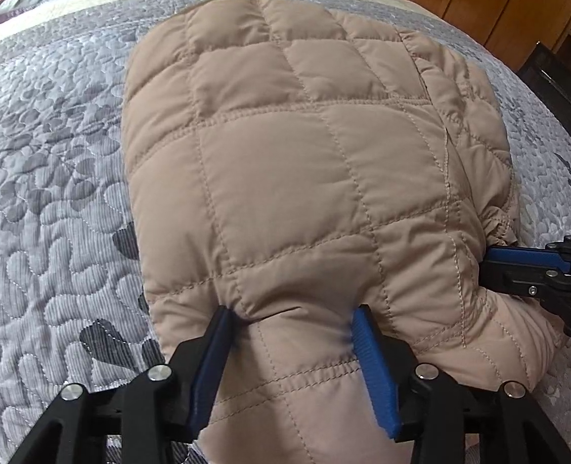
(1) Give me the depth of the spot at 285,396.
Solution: approximately 0.096 meters
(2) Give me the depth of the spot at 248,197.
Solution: approximately 0.114 meters
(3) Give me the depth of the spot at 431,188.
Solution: approximately 0.122 meters
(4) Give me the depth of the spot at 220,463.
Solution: approximately 0.087 meters
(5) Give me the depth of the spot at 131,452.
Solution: approximately 0.045 meters
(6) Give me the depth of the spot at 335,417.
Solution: approximately 0.091 meters
